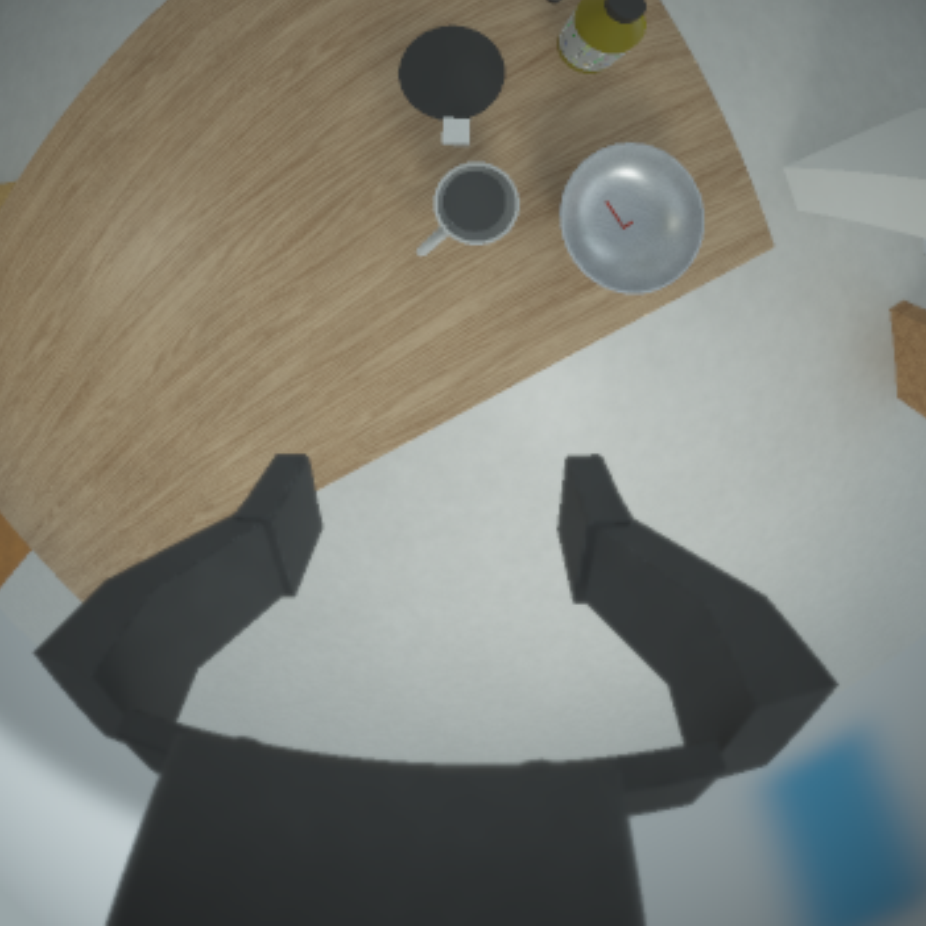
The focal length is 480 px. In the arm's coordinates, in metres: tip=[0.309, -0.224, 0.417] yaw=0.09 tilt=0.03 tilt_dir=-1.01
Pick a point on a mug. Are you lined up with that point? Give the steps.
Mug: at (473, 207)
Where the gripper would land: (458, 262)
Error right in the picture ≈ 0.015 m
Error up in the picture ≈ 0.058 m
Picture right, in the arm's axes = (cos(yaw), sin(yaw)) = (cos(0.09), sin(0.09)) = (0.996, 0.090)
Picture up, in the arm's axes = (-sin(yaw), cos(yaw)) = (-0.090, 0.996)
Move = error right × picture right + error up × picture up = 0.015 × (0.996, 0.090) + 0.058 × (-0.090, 0.996) = (0.010, 0.059) m
Goal = tip + move = (0.309, -0.224) + (0.010, 0.059) = (0.319, -0.165) m
Length of the move = √(0.010² + 0.059²) = 0.060 m
Lined up (within 0.02 m)? 0.060 ≥ 0.02, so no
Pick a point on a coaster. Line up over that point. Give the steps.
Coaster: at (452, 72)
Where the gripper would land: (458, 262)
Error right in the picture ≈ -0.003 m
Error up in the picture ≈ 0.200 m
Picture right, in the arm's axes = (cos(yaw), sin(yaw)) = (cos(0.09), sin(0.09)) = (0.996, 0.090)
Picture up, in the arm's axes = (-sin(yaw), cos(yaw)) = (-0.090, 0.996)
Move = error right × picture right + error up × picture up = -0.003 × (0.996, 0.090) + 0.200 × (-0.090, 0.996) = (-0.021, 0.199) m
Goal = tip + move = (0.309, -0.224) + (-0.021, 0.199) = (0.288, -0.025) m
Length of the move = √((-0.021)² + 0.199²) = 0.200 m
Already lined up (within 0.02 m)? 0.200 ≥ 0.02, so no
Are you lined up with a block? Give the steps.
Block: at (455, 130)
Where the gripper would land: (458, 262)
Error right in the picture ≈ -0.001 m
Error up in the picture ≈ 0.136 m
Picture right, in the arm's axes = (cos(yaw), sin(yaw)) = (cos(0.09), sin(0.09)) = (0.996, 0.090)
Picture up, in the arm's axes = (-sin(yaw), cos(yaw)) = (-0.090, 0.996)
Move = error right × picture right + error up × picture up = -0.001 × (0.996, 0.090) + 0.136 × (-0.090, 0.996) = (-0.013, 0.135) m
Goal = tip + move = (0.309, -0.224) + (-0.013, 0.135) = (0.296, -0.089) m
Length of the move = √((-0.013)² + 0.135²) = 0.136 m
Lined up (within 0.02 m)? 0.136 ≥ 0.02, so no
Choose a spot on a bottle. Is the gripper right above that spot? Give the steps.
Bottle: at (602, 30)
Where the gripper would land: (458, 262)
Error right in the picture ≈ 0.118 m
Error up in the picture ≈ 0.218 m
Picture right, in the arm's axes = (cos(yaw), sin(yaw)) = (cos(0.09), sin(0.09)) = (0.996, 0.090)
Picture up, in the arm's axes = (-sin(yaw), cos(yaw)) = (-0.090, 0.996)
Move = error right × picture right + error up × picture up = 0.118 × (0.996, 0.090) + 0.218 × (-0.090, 0.996) = (0.098, 0.228) m
Goal = tip + move = (0.309, -0.224) + (0.098, 0.228) = (0.407, 0.004) m
Length of the move = √(0.098² + 0.228²) = 0.248 m
Lined up (within 0.02 m)? 0.248 ≥ 0.02, so no
